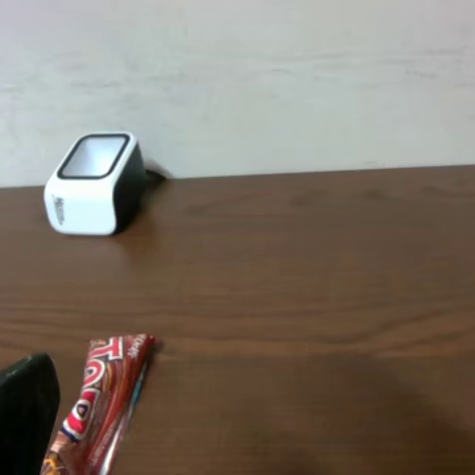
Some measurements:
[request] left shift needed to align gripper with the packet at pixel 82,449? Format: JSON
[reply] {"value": true}
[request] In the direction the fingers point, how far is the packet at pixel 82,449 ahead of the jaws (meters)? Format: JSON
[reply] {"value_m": 0.105}
